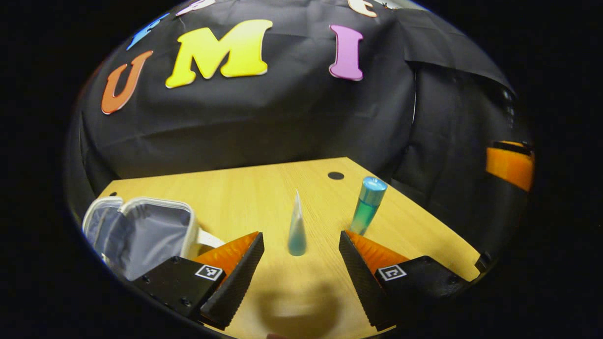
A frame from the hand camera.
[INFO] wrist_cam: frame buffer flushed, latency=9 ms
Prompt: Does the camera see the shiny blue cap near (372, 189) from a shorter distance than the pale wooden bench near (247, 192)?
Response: yep

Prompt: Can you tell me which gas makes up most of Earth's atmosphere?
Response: Nitrogen

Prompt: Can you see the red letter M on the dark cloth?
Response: There is a letter M on the dark cloth, but it's yellow, not red.

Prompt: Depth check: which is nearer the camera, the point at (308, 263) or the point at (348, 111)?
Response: point at (308, 263)

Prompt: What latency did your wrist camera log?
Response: 9 ms

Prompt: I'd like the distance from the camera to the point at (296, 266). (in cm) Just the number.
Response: 19.4

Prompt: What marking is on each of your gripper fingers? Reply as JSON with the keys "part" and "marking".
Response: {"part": "gripper fingers", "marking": "small black-and-white square marker"}

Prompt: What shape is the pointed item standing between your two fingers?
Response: A tall, narrow cone

